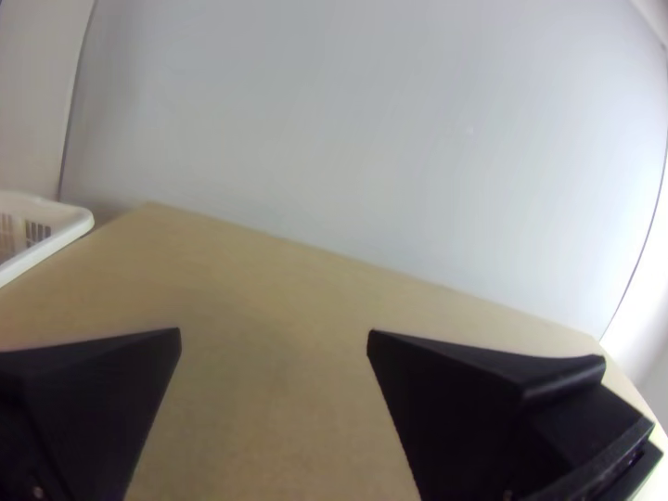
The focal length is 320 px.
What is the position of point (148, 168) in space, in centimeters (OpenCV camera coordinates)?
(-41.1, -19.2, 62.0)

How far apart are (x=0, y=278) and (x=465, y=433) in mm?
373

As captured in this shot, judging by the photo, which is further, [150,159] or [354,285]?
[150,159]

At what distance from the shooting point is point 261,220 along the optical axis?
674 mm

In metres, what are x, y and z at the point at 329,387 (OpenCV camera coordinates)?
(0.000, 0.113, 0.249)

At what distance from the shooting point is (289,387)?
0.23 m

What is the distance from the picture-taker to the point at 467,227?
0.69m

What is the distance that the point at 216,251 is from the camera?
0.40 meters

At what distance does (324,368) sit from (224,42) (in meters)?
0.63

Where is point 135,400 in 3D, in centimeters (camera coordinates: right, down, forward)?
(-5.0, 4.0, 6.5)

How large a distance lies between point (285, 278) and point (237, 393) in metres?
0.19

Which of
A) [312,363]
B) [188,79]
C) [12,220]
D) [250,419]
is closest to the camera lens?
[250,419]

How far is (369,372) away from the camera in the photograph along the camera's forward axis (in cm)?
28.2

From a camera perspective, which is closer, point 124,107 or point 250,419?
point 250,419

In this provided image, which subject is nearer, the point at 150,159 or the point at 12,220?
the point at 12,220

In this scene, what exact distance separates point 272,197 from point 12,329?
1.801ft

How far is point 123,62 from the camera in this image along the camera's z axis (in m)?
0.52

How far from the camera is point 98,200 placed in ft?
2.10

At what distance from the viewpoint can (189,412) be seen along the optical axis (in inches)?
7.06

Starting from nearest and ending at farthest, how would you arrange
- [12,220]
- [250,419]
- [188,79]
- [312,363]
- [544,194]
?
[250,419] → [312,363] → [12,220] → [188,79] → [544,194]

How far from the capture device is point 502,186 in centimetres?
66.3

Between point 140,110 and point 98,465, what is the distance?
0.74m

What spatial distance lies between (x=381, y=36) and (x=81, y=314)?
2.216 ft
